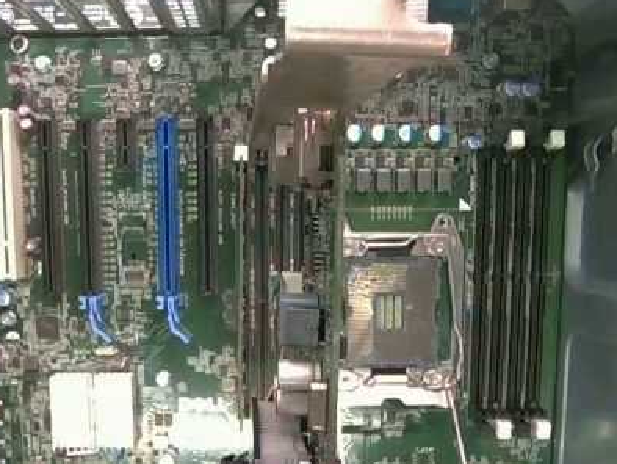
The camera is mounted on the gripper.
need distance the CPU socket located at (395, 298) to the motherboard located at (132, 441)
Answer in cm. 15.9
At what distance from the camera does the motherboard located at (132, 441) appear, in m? 0.313
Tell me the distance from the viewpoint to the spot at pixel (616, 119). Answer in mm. 295
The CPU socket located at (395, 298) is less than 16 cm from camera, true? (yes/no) No
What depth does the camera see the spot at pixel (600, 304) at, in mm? 301
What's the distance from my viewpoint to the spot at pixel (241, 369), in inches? 12.4
